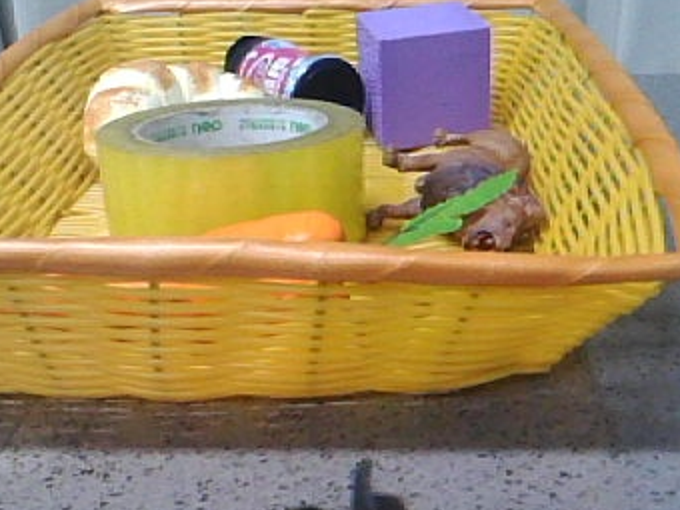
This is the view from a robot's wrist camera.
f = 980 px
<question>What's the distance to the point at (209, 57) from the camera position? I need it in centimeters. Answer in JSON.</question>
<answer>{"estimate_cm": 60.4}</answer>
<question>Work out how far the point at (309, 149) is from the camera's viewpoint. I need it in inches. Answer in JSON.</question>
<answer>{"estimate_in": 14.7}</answer>
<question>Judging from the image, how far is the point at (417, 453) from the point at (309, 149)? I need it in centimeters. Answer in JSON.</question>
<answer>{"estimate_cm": 13.6}</answer>
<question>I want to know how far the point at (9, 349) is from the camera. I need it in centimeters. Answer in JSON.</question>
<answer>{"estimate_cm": 29.4}</answer>
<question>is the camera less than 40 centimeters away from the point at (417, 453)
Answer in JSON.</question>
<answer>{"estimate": true}</answer>
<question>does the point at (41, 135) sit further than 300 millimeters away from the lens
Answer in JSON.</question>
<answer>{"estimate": true}</answer>
